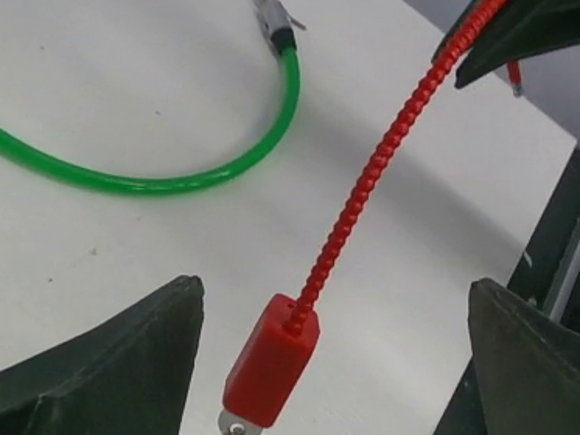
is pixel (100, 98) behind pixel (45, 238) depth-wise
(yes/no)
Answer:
Yes
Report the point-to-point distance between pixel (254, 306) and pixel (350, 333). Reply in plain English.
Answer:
It comes to 6.9 centimeters.
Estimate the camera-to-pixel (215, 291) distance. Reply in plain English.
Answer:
It's 39.2 centimeters away.
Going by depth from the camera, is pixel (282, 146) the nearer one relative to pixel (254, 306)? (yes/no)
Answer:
No
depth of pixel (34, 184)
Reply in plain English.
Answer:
Pixel (34, 184) sits about 39.0 centimeters away.
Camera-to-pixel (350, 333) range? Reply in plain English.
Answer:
Roughly 41.0 centimeters.
